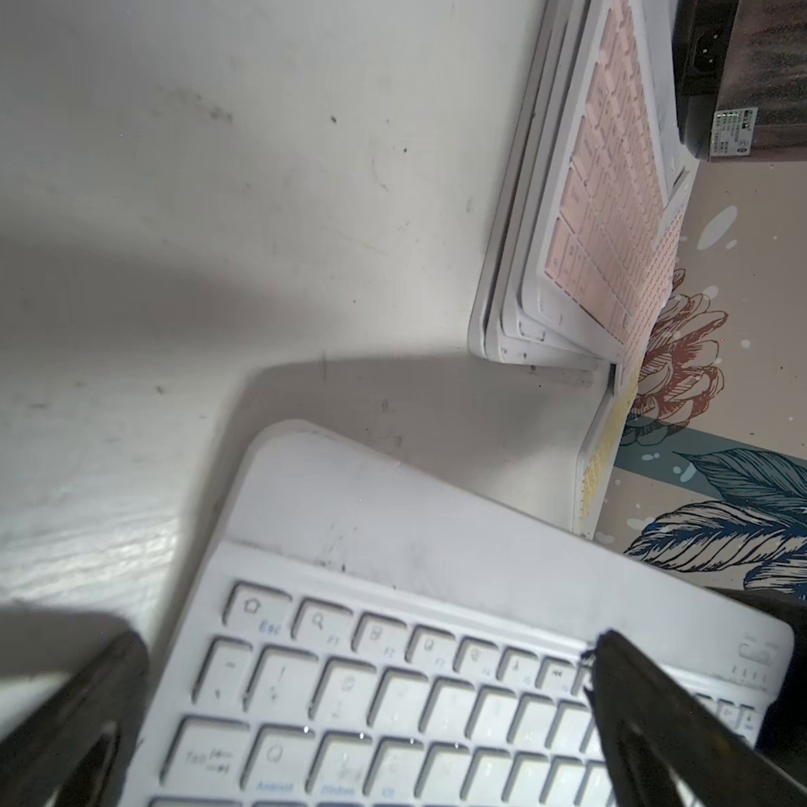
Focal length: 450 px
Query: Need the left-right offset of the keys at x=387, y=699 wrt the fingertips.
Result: right by 0.2 inches
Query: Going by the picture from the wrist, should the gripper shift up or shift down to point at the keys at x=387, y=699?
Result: down
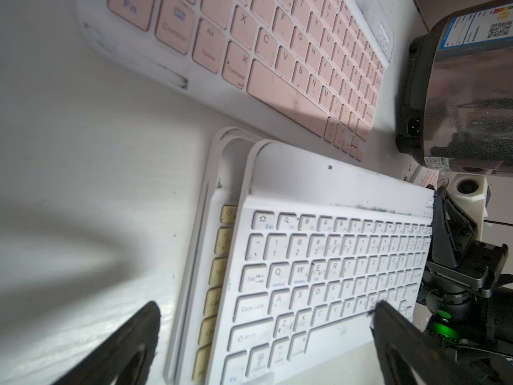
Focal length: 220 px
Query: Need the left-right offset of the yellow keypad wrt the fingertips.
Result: left by 0.9 inches
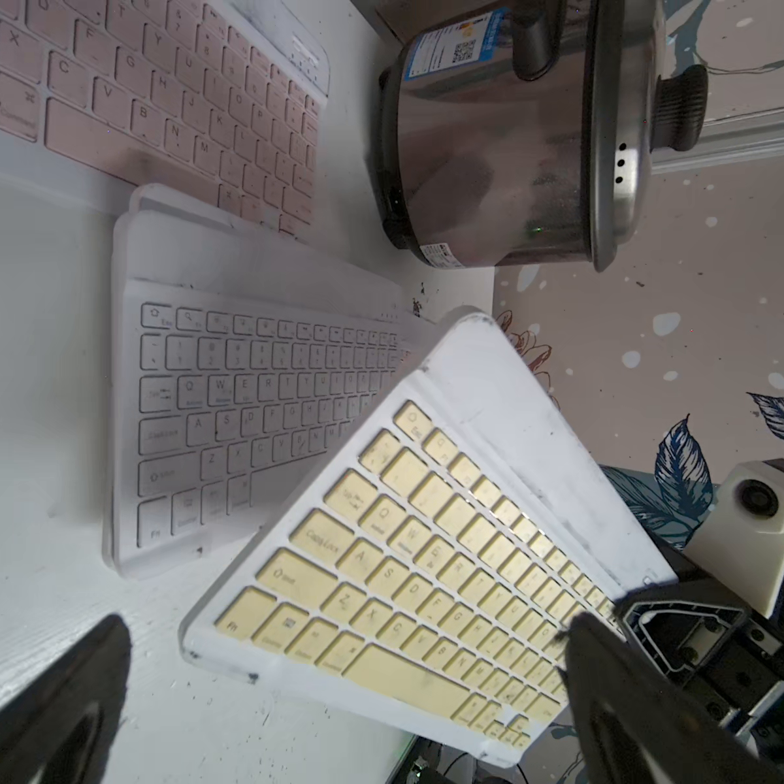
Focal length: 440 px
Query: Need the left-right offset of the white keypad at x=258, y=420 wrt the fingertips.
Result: left by 1.9 inches
